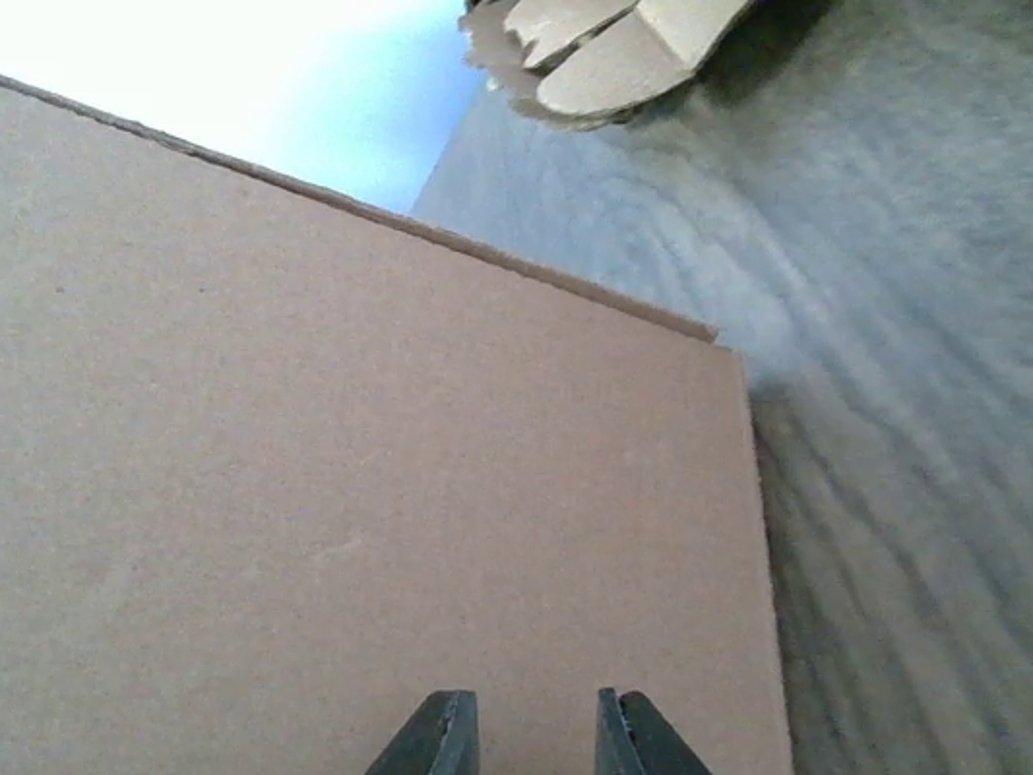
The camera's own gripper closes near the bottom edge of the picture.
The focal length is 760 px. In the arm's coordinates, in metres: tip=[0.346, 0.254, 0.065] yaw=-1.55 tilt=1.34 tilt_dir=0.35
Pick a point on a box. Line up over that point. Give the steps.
Box: pixel (280, 460)
Where the gripper would land: (543, 740)
Offset right in the image ≈ -0.009 m
Offset up in the image ≈ 0.034 m
Image right, in the arm's axes = (cos(yaw), sin(yaw)) = (cos(-1.55), sin(-1.55)) = (0.021, -1.000)
Image up, in the arm's axes = (-sin(yaw), cos(yaw)) = (1.000, 0.021)
Move = offset right × image right + offset up × image up = -0.009 × (0.021, -1.000) + 0.034 × (1.000, 0.021) = (0.034, 0.010) m
Goal = tip + move = (0.346, 0.254) + (0.034, 0.010) = (0.380, 0.264) m
Length of the move = √(0.034² + 0.010²) = 0.035 m
Already lined up (within 0.02 m)? 0.035 ≥ 0.02, so no
